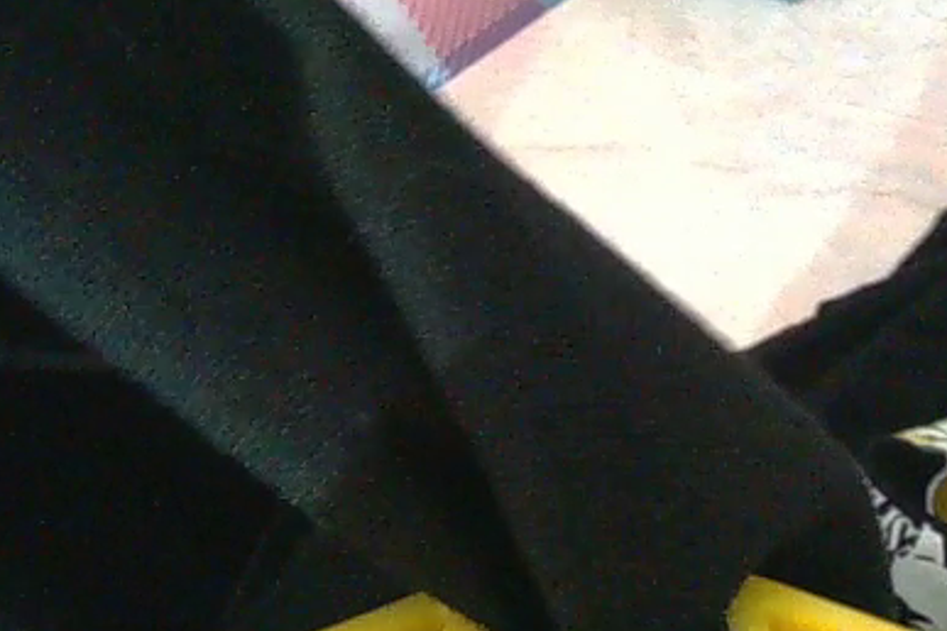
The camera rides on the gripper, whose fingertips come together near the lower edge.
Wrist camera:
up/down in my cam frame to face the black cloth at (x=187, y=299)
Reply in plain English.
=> Up, in its own frame.
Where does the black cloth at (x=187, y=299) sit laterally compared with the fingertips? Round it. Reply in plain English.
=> For the black cloth at (x=187, y=299): 3 centimetres to the left.
